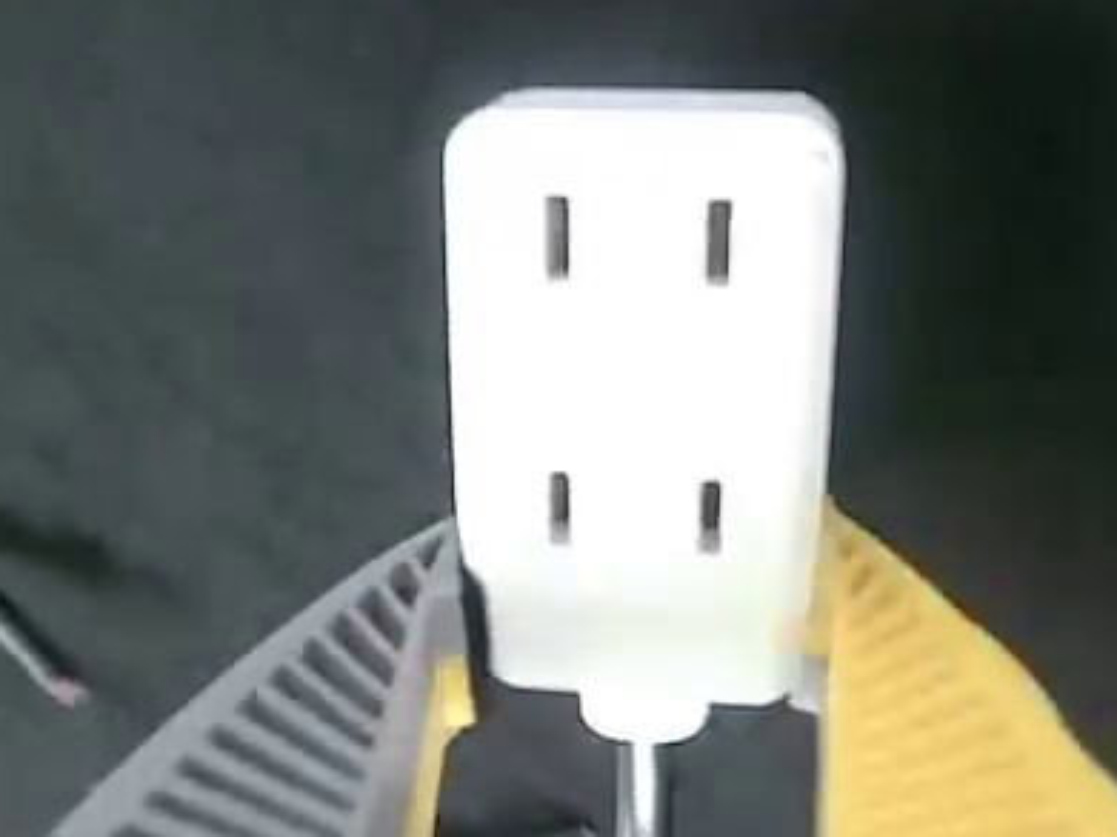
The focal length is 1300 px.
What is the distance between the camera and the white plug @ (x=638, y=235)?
4.1in
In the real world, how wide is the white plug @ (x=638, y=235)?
1.2in
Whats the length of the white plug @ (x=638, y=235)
2.3in
